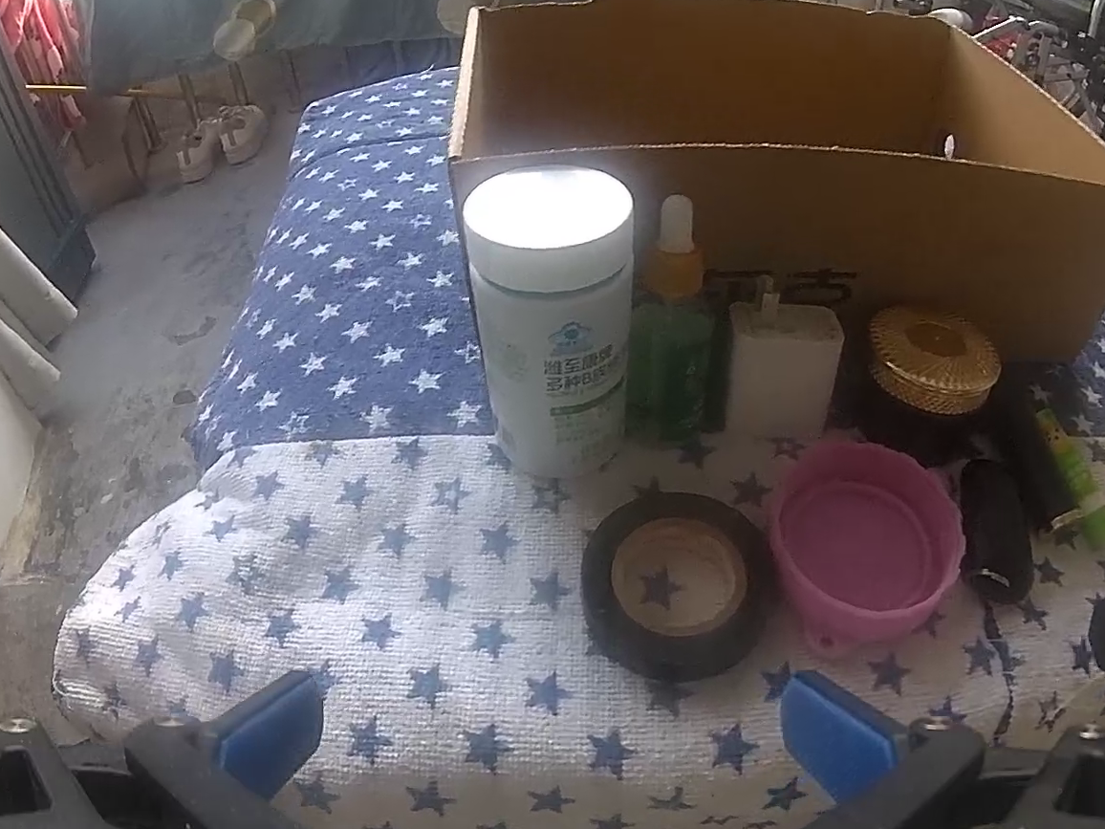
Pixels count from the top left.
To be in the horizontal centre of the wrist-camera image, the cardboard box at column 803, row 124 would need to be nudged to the left.
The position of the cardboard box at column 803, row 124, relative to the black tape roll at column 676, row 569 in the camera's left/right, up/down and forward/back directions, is 12.7 cm right, 28.3 cm up and 16.3 cm forward.
